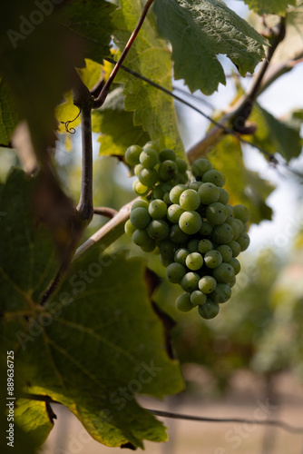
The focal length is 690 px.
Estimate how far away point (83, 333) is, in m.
0.425
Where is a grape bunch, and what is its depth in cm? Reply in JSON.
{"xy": [187, 225], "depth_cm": 45.5}
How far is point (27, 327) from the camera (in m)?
0.418
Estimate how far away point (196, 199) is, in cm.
46.0
